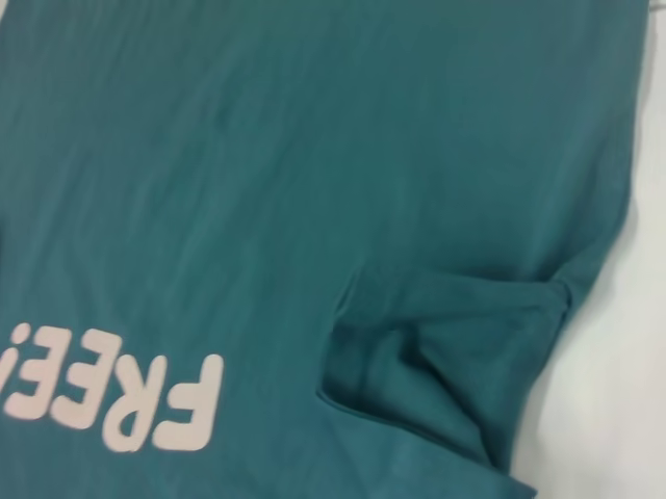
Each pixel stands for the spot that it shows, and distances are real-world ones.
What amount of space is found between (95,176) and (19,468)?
0.19 meters

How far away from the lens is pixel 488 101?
1.032 feet

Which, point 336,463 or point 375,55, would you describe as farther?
point 375,55

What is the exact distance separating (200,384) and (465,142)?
0.18m

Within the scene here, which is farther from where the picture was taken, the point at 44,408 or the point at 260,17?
the point at 260,17

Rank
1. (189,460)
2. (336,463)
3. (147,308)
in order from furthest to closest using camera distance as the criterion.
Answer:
(147,308) → (189,460) → (336,463)

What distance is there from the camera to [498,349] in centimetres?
25.7

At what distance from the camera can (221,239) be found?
0.35m

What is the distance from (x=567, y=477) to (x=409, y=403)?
0.07 meters

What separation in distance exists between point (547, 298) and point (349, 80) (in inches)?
6.99

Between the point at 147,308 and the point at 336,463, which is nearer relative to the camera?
the point at 336,463

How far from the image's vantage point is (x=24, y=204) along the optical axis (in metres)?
0.45

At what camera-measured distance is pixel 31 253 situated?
423 mm

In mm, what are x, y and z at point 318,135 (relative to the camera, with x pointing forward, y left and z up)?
(354, 11, 66)

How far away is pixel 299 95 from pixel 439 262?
147 millimetres

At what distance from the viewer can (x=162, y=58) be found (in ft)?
1.46

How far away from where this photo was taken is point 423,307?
284mm

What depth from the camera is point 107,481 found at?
32.5 cm

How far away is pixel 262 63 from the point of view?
15.71 inches

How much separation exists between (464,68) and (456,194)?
0.244 ft

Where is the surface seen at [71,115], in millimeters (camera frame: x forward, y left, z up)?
(466, 196, 100)

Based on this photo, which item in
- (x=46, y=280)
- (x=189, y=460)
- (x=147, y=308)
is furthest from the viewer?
(x=46, y=280)

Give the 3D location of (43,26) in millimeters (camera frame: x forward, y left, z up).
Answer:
(536, 249, 191)
